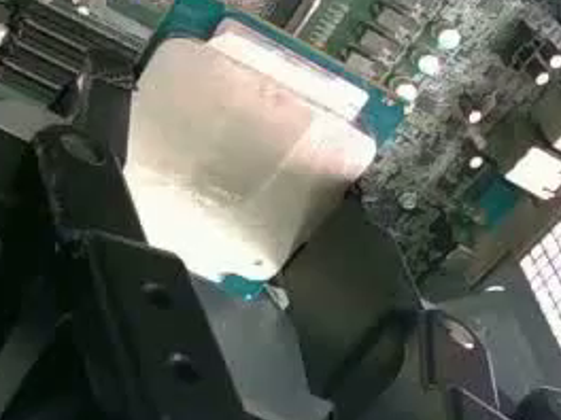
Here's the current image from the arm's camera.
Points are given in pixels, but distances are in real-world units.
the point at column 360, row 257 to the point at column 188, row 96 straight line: 3.8 centimetres
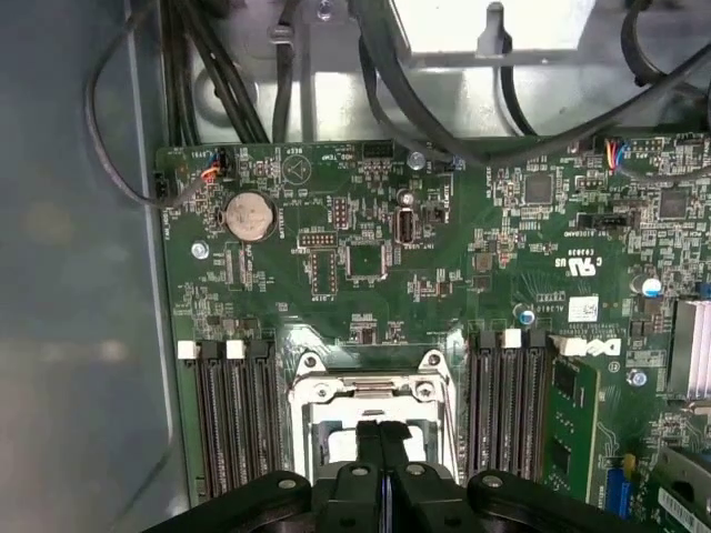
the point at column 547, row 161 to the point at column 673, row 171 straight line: 5.4 centimetres
